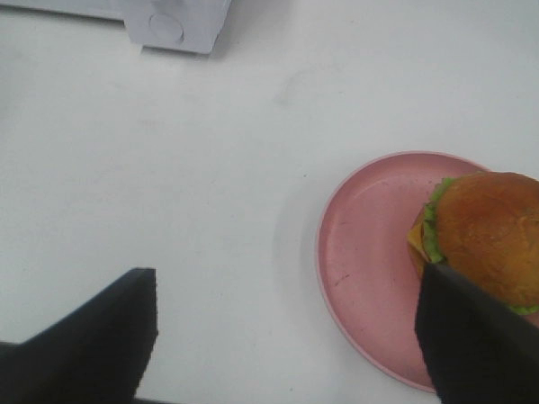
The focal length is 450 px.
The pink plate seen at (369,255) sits 29.4 centimetres from the gripper's fingertips.
